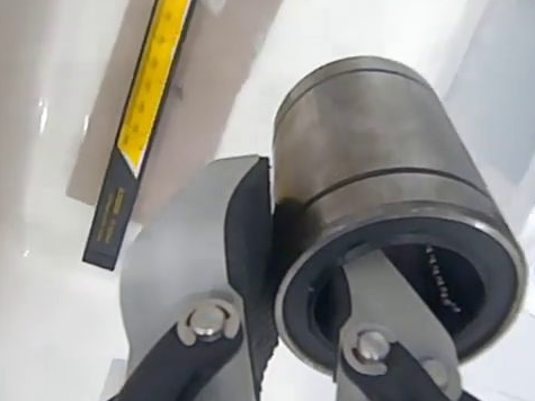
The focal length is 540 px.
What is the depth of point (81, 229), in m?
0.260
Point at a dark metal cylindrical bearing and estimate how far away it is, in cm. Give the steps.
Position in the image: (372, 161)
Opposite edges: (276, 216), (499, 212)
Span in the image = √((499 - 276)² + (216 - 212)²) = 223 px
Real span ≈ 4.9 cm
Depth = focal length × real span / span in the image = 540 × 4.9 / 223 = 11.9 cm
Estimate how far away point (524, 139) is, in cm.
17.5
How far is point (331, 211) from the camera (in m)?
0.113
